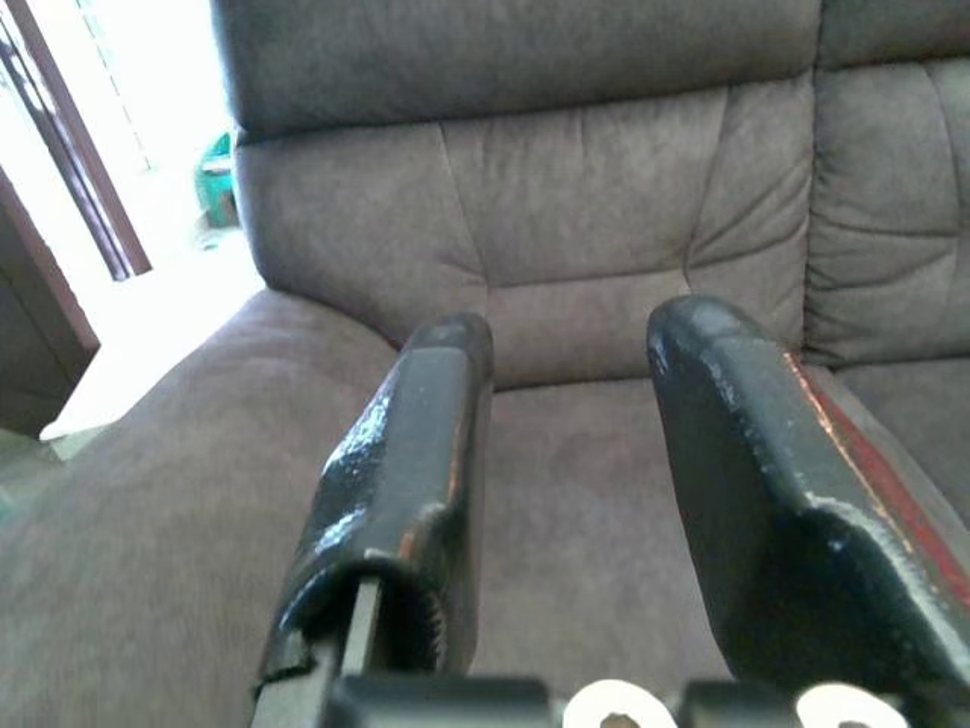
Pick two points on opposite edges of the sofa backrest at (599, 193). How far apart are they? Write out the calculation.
Physical size ≈ 66.5 cm
Opposite edges: (240, 193), (808, 193)
Size in the image = 808 − 240 = 568 px
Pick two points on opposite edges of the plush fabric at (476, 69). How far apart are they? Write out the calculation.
Physical size ≈ 64.6 cm
Opposite edges: (228, 69), (805, 69)
Size in the image = 805 − 228 = 577 px
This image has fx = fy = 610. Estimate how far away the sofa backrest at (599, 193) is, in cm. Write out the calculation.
Distance from the camera = focal length × physical size / size in the image = 610 × 66.5 / 568 = 71.4 cm
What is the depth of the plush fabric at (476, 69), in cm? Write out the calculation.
Distance from the camera = focal length × physical size / size in the image = 610 × 64.6 / 577 = 68.3 cm
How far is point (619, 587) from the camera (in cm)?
45.6
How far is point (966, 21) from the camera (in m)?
0.62
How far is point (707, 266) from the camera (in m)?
0.70
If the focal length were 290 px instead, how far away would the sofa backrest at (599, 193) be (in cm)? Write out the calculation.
Distance from the camera = focal length × physical size / size in the image = 290 × 66.5 / 568 = 34.0 cm
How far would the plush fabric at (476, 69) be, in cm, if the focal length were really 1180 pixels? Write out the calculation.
Distance from the camera = focal length × physical size / size in the image = 1180 × 64.6 / 577 = 132.1 cm
